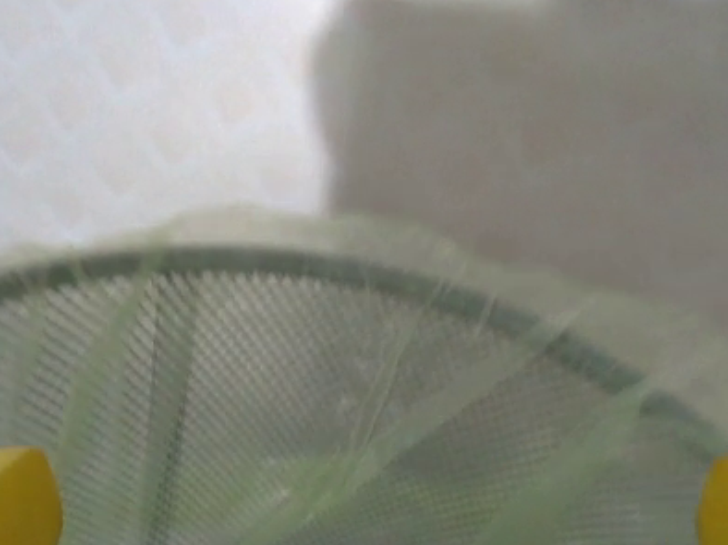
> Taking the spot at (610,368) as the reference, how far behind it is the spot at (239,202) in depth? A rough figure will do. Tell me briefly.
The range offset of the spot at (239,202) beyond the spot at (610,368) is 23 cm.
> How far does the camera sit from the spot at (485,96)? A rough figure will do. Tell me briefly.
The camera is separated from the spot at (485,96) by 35 cm.
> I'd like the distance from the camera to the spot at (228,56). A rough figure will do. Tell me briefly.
From the lens, the spot at (228,56) is about 37 cm away.
